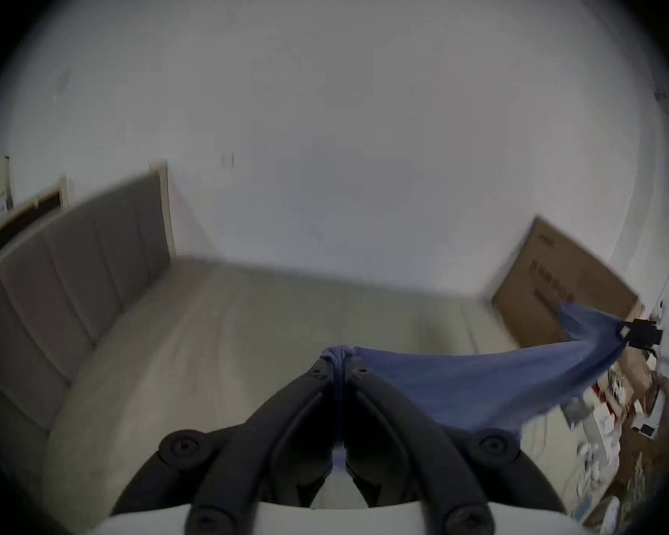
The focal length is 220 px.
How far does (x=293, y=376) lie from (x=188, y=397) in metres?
0.241

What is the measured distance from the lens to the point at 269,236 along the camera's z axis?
753 mm

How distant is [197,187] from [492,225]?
113.3 cm

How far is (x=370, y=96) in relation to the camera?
20.03 inches

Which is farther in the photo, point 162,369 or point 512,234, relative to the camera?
point 512,234

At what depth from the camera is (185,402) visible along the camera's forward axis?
12.70 inches

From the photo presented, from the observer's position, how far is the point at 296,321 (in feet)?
1.966

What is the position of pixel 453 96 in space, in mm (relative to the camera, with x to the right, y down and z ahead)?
(375, -544, 483)

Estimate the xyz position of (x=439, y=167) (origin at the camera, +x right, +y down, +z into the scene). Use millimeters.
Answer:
(343, -331, 618)

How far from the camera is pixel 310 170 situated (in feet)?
2.082

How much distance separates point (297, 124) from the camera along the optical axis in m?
0.557

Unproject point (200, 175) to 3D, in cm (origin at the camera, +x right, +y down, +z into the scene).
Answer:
(-46.3, -32.0, 62.1)

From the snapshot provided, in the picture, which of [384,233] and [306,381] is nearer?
[306,381]

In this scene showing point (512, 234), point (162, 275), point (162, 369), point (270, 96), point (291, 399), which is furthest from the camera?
point (512, 234)

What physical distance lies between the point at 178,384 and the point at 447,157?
0.973 meters

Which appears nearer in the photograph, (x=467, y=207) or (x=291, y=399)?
(x=291, y=399)

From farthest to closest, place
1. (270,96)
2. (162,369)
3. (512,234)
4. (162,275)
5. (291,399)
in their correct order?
1. (512,234)
2. (162,275)
3. (270,96)
4. (162,369)
5. (291,399)

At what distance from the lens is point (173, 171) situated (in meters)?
0.603

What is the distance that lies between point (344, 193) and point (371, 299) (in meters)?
0.373

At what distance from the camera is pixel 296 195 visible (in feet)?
2.224

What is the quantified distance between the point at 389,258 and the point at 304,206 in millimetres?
367

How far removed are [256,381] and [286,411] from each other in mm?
433

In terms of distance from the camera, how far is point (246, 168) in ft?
2.046
